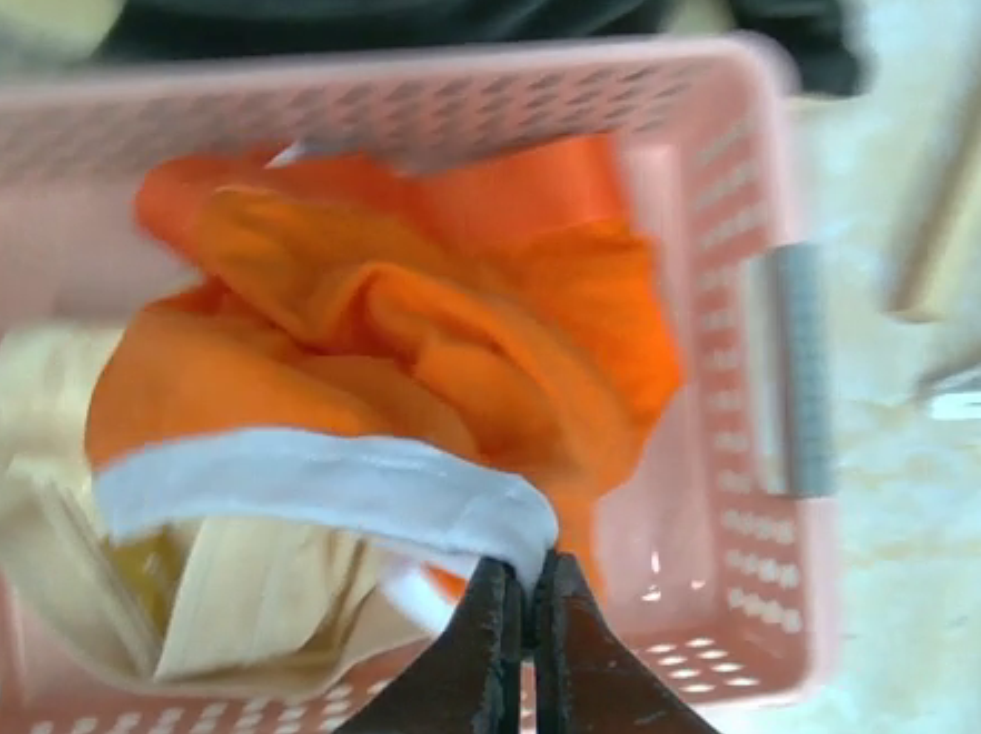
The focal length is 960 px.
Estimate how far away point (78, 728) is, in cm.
33.8
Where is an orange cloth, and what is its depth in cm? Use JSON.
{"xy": [423, 308], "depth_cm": 26.5}
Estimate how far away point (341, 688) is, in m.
0.333
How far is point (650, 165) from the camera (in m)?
0.372
